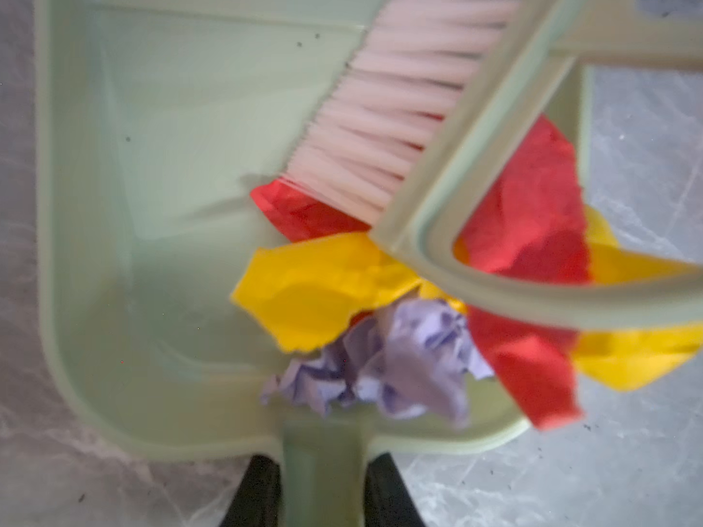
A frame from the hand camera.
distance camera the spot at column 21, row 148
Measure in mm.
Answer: About 76 millimetres.
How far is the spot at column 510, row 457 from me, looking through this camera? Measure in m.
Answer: Its depth is about 0.116 metres.
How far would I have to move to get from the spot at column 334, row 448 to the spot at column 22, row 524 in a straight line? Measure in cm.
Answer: It comes to 10.0 centimetres.
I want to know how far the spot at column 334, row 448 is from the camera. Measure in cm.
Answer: Around 7.8 centimetres.
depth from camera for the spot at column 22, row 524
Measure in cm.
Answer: Around 9.1 centimetres.
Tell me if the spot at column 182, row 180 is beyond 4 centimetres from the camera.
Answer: Yes.
